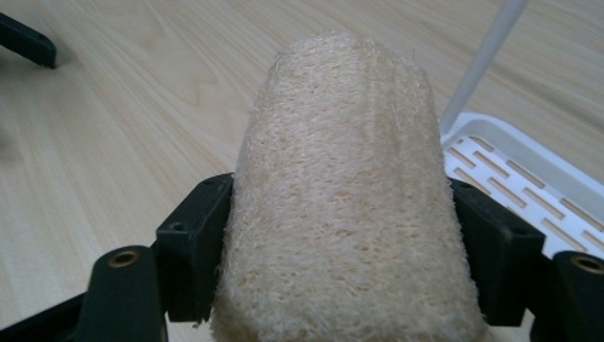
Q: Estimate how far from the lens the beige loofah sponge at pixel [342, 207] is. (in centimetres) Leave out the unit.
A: 5.5
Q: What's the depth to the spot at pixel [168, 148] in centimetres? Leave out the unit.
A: 19.3
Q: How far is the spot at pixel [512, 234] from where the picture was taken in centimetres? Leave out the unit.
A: 6.2
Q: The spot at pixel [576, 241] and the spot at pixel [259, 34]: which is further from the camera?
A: spot at pixel [259, 34]
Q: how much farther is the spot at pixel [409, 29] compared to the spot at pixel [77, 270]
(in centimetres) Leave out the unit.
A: 8.9
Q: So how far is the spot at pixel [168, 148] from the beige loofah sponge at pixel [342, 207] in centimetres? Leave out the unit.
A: 16.6
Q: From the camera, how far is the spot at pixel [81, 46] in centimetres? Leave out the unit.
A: 25.0
